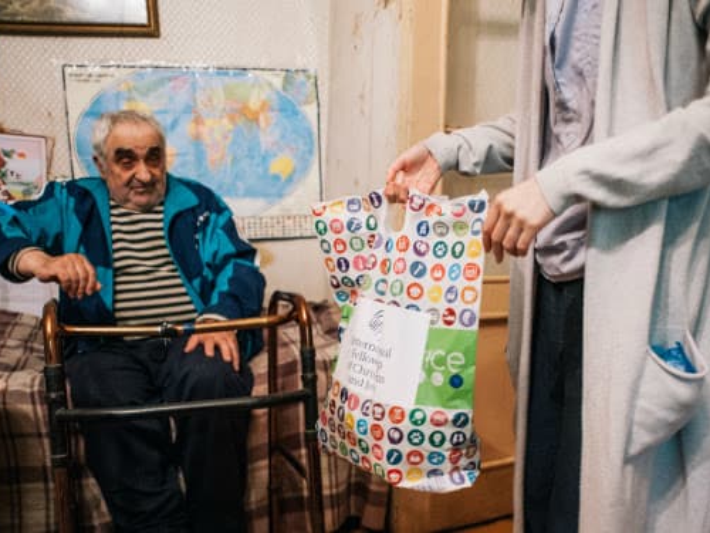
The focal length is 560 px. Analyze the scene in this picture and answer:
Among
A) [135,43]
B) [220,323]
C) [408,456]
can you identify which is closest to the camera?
[408,456]

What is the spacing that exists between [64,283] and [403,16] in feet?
3.76

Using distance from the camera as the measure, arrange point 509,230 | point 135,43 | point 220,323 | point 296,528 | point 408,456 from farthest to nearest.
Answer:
point 135,43
point 296,528
point 220,323
point 408,456
point 509,230

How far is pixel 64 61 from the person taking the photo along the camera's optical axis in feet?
7.25

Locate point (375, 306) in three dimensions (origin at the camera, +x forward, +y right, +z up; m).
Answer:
(0.93, 0.03, -0.07)

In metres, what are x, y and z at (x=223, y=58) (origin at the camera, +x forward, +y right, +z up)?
(2.34, -0.54, 0.86)

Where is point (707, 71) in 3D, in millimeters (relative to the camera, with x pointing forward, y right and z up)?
(722, 456, 251)

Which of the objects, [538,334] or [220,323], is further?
[220,323]

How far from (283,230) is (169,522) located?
1.39m

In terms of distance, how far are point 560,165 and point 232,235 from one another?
4.03 ft

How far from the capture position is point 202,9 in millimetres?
2288

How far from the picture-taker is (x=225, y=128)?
2367 mm

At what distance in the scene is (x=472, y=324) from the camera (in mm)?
879

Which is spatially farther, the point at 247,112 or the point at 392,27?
the point at 247,112

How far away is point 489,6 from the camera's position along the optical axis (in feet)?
5.79

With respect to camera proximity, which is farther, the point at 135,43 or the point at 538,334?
the point at 135,43

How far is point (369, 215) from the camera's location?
0.98 meters

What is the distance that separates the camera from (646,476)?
0.74 m

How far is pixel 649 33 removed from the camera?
0.69m

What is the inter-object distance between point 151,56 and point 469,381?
1.99 m

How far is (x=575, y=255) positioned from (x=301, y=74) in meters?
1.86

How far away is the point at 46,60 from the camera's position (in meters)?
2.19

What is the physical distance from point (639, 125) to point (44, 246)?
1.57 metres
